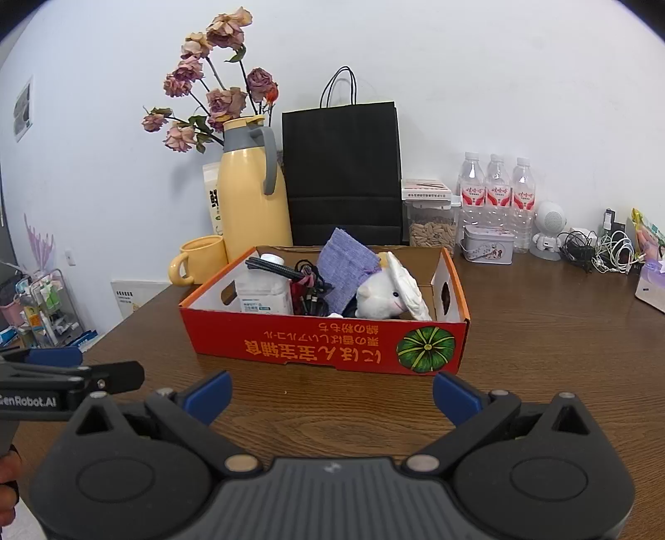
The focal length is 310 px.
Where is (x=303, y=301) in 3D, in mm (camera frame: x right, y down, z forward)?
(-42, 2, 418)

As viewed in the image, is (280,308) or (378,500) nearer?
(378,500)

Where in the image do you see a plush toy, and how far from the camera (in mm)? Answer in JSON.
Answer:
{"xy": [385, 297], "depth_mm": 344}

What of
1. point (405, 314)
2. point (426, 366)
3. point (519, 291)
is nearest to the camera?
point (426, 366)

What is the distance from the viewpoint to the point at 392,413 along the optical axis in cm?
27.4

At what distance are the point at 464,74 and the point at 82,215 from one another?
154.1 centimetres

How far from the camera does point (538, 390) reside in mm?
269

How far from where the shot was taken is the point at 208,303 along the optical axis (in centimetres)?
39.8

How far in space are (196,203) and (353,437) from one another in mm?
858

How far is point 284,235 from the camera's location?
1.967 ft

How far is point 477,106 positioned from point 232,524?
78.2 cm

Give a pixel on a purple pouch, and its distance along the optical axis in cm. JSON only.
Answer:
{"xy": [346, 268], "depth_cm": 40.0}

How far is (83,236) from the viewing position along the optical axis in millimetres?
1079

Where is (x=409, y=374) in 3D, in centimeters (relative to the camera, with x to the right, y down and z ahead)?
(8.0, 8.0, 31.8)

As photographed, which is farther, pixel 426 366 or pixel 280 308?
pixel 280 308

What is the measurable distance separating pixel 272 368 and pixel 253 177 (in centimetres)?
35.7

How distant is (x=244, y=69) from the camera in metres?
0.63

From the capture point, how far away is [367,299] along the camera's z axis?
0.35 meters

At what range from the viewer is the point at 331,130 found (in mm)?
579
